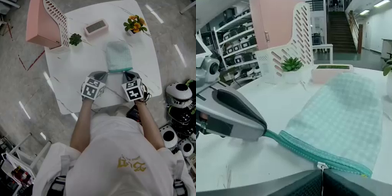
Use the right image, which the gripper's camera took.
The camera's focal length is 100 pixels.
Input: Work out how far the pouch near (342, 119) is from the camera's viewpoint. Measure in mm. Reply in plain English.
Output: Seen from the camera, the pouch near (342, 119) lies at a depth of 139 mm.
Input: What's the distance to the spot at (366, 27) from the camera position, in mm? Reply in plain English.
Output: In this image, the depth of the spot at (366, 27) is roughly 3744 mm.
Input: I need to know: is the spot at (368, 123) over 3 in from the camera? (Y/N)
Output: Y
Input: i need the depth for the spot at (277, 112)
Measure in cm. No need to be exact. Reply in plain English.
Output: In this image, the depth of the spot at (277, 112) is roughly 24 cm.
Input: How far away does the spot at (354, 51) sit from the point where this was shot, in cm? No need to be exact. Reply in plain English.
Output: In this image, the depth of the spot at (354, 51) is roughly 406 cm.
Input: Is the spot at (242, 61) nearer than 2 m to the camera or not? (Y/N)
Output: N
